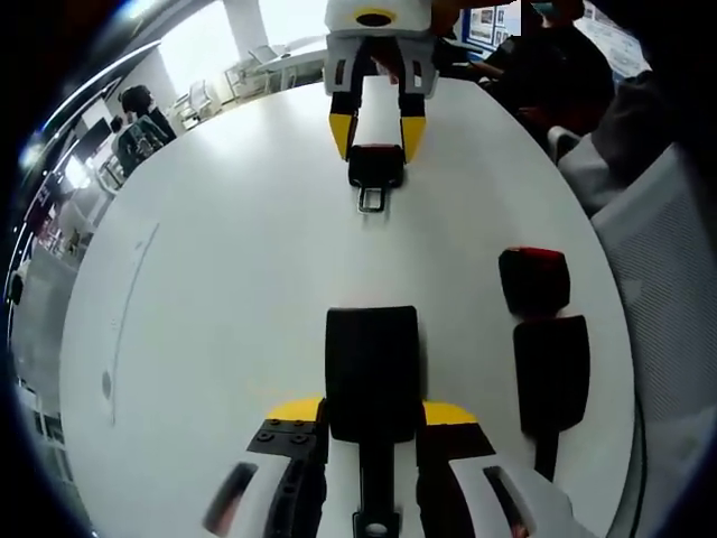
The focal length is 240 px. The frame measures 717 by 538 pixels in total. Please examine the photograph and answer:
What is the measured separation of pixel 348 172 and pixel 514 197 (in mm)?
161

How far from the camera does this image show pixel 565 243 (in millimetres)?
166

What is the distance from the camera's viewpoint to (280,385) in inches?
5.30

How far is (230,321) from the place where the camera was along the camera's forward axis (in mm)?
154

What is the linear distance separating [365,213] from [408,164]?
79 mm

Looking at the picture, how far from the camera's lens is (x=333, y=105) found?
16.3 cm

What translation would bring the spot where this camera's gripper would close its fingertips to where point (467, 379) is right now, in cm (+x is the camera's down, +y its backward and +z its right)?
(-0.1, -1.4, 5.7)

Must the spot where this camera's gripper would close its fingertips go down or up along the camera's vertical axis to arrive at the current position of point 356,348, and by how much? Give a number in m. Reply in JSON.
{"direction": "up", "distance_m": 0.030}

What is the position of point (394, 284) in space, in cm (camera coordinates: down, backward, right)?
(-0.1, -15.9, 1.7)

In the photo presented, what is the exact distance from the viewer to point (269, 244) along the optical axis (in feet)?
0.589

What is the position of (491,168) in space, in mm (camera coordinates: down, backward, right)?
(-126, -208, 130)

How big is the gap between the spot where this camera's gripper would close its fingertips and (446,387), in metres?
0.045

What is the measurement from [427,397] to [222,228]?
0.741ft

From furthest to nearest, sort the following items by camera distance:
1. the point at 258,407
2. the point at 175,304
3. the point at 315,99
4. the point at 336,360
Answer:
1. the point at 315,99
2. the point at 175,304
3. the point at 258,407
4. the point at 336,360

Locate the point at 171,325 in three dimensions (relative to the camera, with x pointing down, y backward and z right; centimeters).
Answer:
(3.5, -15.4, -17.7)

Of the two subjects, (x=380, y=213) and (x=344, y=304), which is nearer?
(x=344, y=304)

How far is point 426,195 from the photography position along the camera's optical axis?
0.191 metres

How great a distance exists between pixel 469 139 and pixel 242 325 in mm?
311

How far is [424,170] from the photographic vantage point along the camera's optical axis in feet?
0.676

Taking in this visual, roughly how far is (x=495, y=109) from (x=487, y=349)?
0.405 m

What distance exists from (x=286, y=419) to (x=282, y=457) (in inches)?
0.93

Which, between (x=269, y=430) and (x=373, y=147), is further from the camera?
(x=373, y=147)

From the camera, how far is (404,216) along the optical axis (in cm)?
18.2

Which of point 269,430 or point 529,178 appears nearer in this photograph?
point 269,430

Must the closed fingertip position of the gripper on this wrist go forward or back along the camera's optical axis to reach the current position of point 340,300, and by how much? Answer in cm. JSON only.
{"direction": "forward", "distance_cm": 4.1}

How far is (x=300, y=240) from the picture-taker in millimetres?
179

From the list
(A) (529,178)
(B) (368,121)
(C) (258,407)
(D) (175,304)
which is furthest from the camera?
(B) (368,121)
